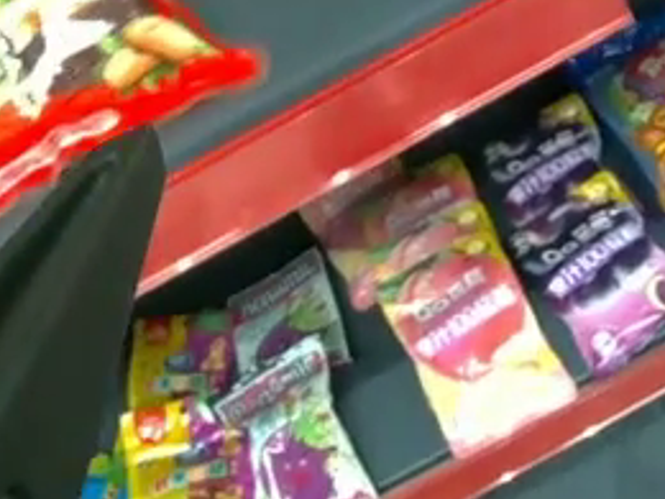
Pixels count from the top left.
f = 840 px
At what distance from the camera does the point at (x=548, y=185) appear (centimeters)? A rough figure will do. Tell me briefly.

Roughly 75 cm from the viewpoint.

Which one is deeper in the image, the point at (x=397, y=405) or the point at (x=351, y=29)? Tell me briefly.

The point at (x=397, y=405) sits farther back.

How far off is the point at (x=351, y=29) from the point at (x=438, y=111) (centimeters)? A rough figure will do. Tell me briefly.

It's about 5 cm.

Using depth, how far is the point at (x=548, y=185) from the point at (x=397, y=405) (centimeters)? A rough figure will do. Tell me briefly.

The distance is about 24 cm.

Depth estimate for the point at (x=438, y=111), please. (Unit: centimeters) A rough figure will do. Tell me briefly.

Estimated at 36 cm.

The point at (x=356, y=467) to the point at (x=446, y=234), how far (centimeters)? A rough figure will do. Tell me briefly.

About 21 cm, straight-line.

